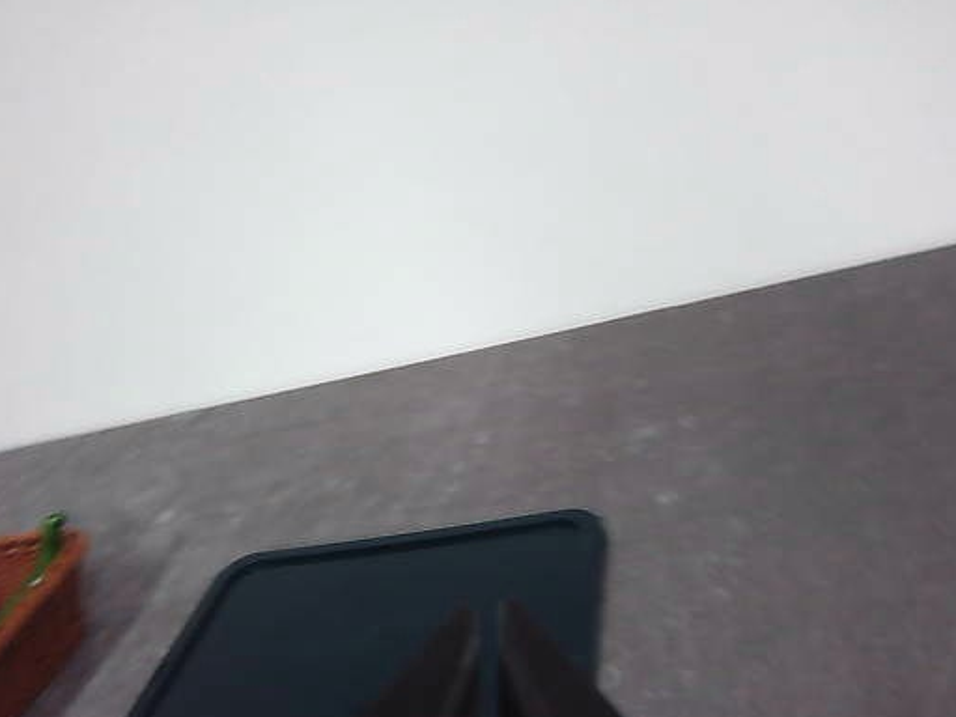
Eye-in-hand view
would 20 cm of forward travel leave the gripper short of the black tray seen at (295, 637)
Yes
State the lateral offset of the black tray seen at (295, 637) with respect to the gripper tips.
Left: 0.111 m
